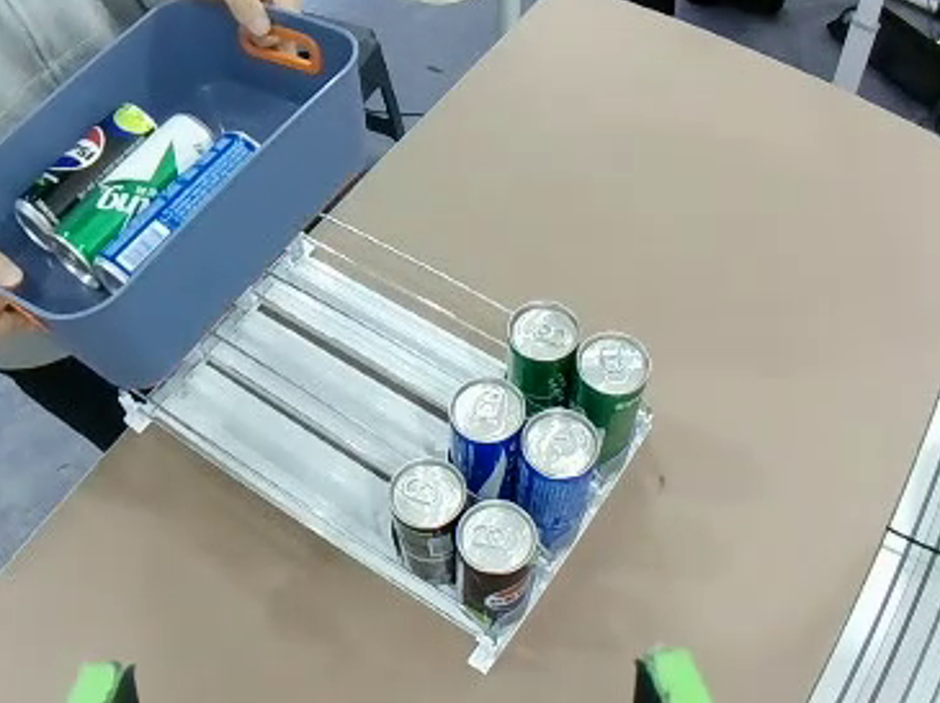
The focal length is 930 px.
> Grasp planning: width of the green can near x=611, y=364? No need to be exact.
2 inches
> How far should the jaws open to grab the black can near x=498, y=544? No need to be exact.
2 inches
